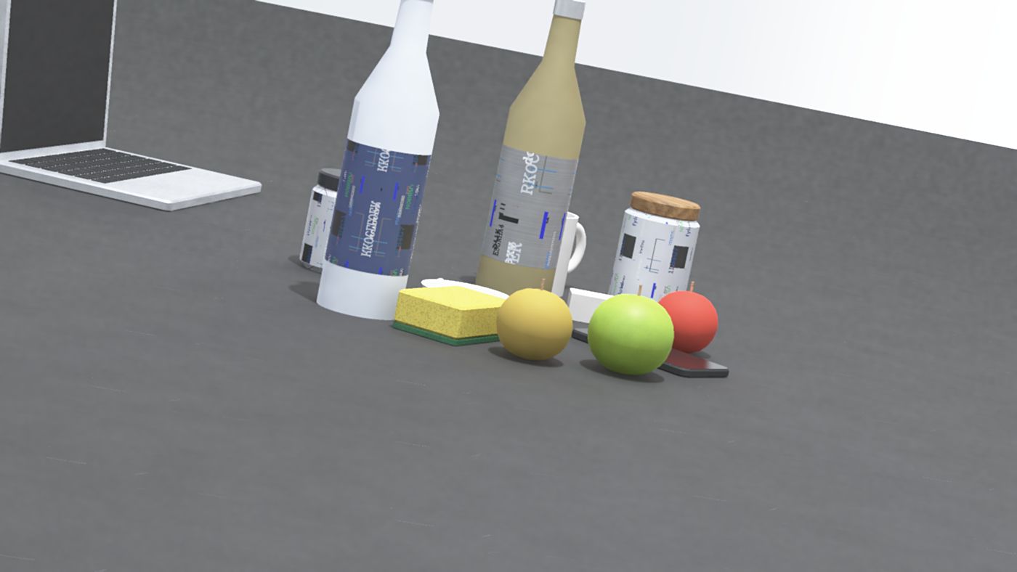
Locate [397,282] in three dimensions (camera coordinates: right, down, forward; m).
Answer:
(-0.098, -0.004, 2.140)

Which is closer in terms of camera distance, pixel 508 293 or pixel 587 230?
pixel 508 293

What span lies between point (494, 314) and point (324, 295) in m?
0.15

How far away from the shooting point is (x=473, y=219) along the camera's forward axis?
2.94 meters

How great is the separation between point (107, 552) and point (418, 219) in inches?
35.29

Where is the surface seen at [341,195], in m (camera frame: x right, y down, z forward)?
(-0.148, -0.080, 2.133)

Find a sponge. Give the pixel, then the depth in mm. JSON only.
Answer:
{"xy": [448, 314], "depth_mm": 2079}

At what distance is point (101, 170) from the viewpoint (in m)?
2.63

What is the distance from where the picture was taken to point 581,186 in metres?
3.56

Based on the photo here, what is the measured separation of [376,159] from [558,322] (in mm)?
218

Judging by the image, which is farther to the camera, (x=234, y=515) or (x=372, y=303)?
(x=372, y=303)

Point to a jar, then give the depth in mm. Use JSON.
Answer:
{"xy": [655, 246], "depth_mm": 2376}

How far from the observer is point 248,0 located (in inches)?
260.63

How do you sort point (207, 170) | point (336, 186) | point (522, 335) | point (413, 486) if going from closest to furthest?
point (413, 486), point (522, 335), point (336, 186), point (207, 170)

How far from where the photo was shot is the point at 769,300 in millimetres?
2757

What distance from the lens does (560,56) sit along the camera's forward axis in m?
2.35

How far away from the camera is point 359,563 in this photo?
4.456 ft

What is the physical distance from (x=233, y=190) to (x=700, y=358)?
2.320 feet

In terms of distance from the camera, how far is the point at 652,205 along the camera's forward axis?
2376mm
